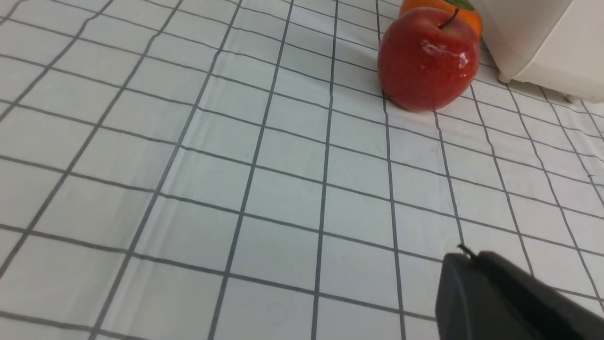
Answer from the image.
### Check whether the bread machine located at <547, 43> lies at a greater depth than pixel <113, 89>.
Yes

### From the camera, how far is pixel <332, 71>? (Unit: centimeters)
That's 37.4 cm.

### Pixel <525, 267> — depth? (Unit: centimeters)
Looks like 28.0 cm.

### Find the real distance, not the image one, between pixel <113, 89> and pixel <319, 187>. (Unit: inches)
Around 5.9 in.

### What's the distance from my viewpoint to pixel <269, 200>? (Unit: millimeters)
Close to 254 mm.

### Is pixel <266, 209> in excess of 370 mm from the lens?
No

